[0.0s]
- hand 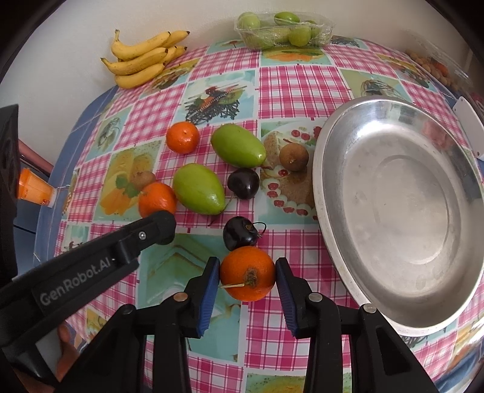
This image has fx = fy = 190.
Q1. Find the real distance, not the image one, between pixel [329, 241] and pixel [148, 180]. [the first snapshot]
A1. 0.180m

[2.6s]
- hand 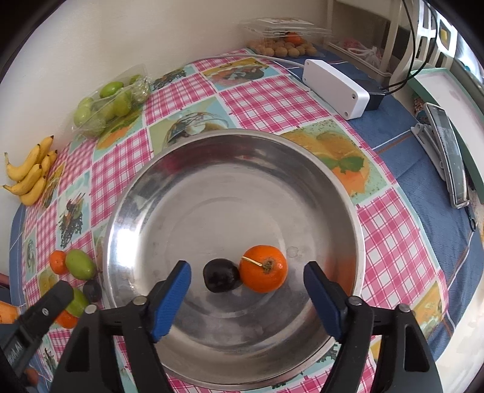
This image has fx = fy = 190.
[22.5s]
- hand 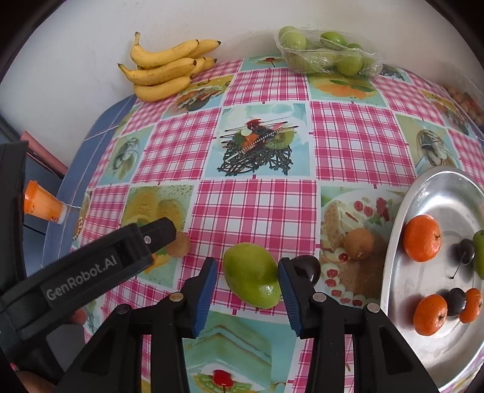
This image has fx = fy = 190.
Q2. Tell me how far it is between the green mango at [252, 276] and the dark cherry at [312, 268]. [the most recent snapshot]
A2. 0.045m

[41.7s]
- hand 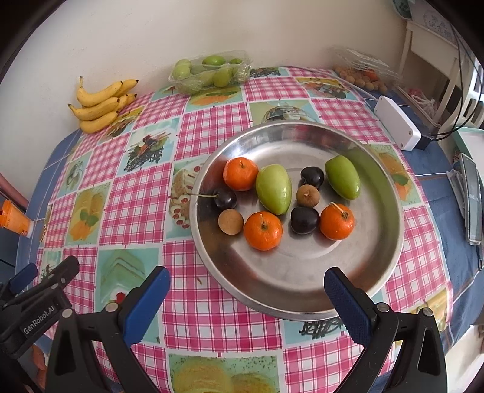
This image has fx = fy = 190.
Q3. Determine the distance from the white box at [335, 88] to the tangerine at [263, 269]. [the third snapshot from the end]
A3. 0.247m

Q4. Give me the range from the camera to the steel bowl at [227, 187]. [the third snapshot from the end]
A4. 0.185m

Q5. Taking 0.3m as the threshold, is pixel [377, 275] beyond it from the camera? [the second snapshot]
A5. No

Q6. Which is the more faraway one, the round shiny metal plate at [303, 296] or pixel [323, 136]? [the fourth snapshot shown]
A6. Pixel [323, 136]

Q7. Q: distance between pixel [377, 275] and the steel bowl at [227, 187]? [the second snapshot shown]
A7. 0.175m

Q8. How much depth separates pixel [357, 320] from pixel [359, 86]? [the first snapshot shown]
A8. 0.116m

